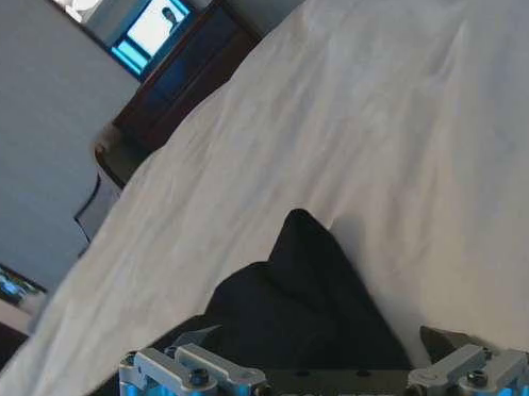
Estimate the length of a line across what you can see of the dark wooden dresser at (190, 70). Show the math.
Physical size ≈ 116.5 cm
Opposite edges: (126, 140), (240, 18)
Size in the image = √((240 − 126)² + (140 − 18)²) = 167 px
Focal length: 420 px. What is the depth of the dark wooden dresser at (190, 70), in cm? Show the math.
Distance from the camera = focal length × physical size / size in the image = 420 × 116.5 / 167 = 293.0 cm
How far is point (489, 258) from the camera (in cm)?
18.4
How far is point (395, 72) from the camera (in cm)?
37.4
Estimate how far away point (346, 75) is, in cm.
47.5
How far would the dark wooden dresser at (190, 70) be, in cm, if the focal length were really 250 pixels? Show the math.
Distance from the camera = focal length × physical size / size in the image = 250 × 116.5 / 167 = 174.4 cm
